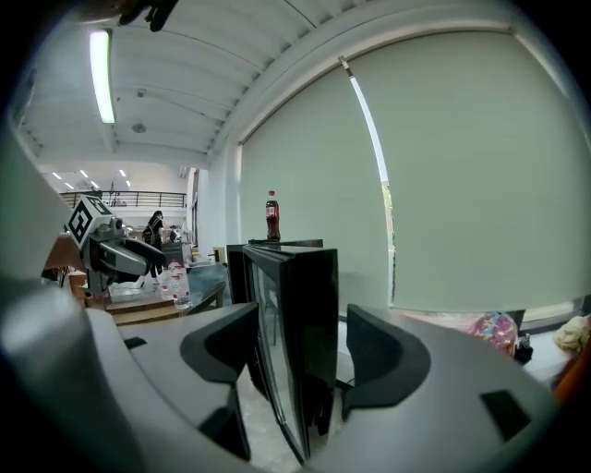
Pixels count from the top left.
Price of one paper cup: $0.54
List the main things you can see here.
Gripper jaws, black upright object, drink bottle, blinds, ceiling lights, person, railing
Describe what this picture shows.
A gripper's two dark-tipped jaws are on either side of a glossy black upright object in a large room, with a bottle of dark drink behind it and pale green blinds in the background.
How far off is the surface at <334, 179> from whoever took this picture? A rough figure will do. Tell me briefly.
899 mm.
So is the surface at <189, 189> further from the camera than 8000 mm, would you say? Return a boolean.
false
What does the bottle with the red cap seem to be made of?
Clear plastic
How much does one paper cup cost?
$0.54
